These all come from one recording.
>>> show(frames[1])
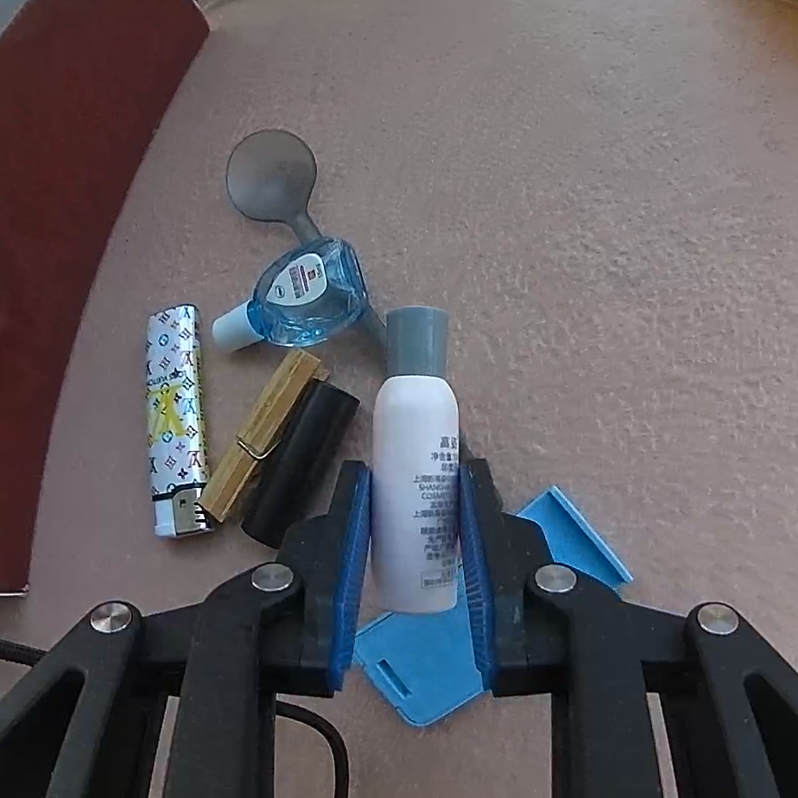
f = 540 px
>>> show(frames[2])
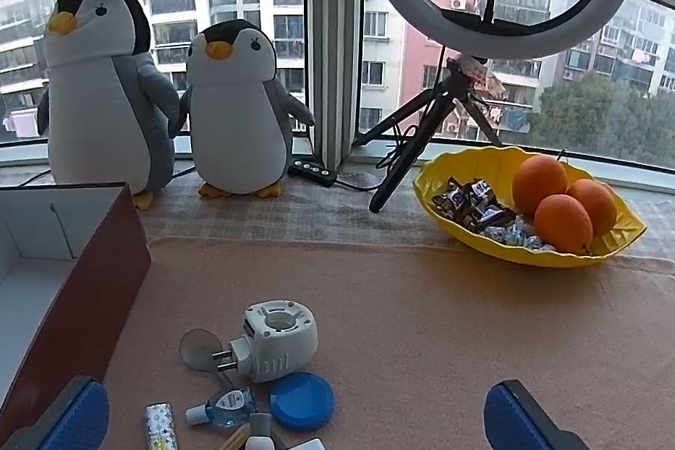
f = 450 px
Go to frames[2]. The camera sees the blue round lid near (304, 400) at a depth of 33 centimetres.
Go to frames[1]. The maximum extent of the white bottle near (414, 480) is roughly 7 centimetres.
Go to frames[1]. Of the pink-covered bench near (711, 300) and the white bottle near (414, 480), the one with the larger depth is the pink-covered bench.
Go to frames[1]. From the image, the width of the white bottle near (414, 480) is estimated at 2 centimetres.
